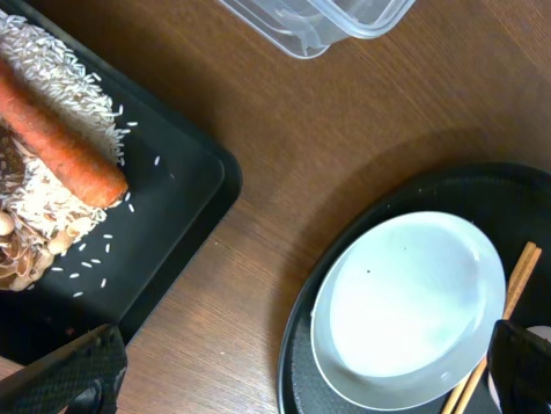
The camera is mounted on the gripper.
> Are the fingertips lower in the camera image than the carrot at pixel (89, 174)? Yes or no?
yes
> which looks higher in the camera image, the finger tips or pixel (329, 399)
the finger tips
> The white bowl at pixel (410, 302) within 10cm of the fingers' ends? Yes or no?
no
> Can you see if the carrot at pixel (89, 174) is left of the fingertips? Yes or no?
yes
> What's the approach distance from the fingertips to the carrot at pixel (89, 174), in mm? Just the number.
142
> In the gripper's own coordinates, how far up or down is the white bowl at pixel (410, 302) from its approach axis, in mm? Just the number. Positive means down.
154
